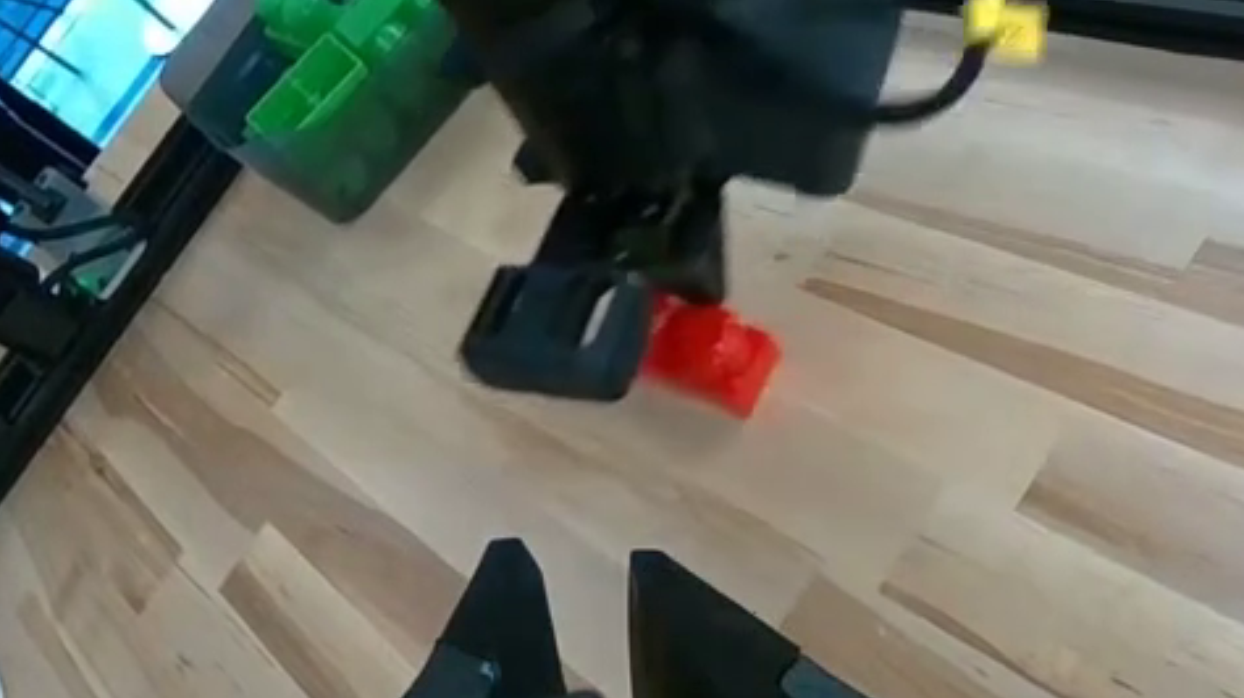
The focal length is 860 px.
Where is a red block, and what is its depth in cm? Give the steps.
Pixel: (715, 355)
Opposite edges: (690, 391), (726, 310)
Apparent size = sqrt((726 - 690)**2 + (391 - 310)**2) = 89 px
True size ~ 3.3 cm
Distance = focal length * true size / apparent size = 860 * 3.3 / 89 = 31.9 cm
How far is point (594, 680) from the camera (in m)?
0.329
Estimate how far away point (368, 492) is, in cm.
41.7
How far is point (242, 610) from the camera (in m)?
0.427
